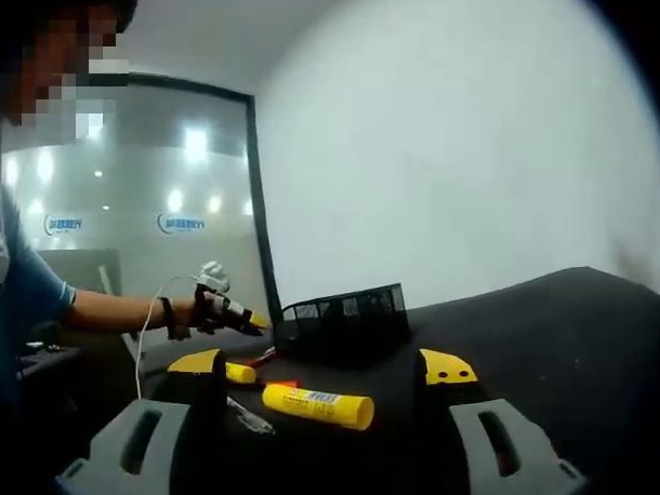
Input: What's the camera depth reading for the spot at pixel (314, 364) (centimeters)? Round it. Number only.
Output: 33
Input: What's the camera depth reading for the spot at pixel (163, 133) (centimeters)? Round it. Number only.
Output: 91
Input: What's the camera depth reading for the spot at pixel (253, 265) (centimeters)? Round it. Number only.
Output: 113
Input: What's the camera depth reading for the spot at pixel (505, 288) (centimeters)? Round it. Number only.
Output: 46
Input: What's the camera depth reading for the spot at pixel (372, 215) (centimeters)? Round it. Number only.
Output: 75
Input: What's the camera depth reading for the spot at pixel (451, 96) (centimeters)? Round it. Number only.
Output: 52
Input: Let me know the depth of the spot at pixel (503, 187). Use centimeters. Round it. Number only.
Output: 46
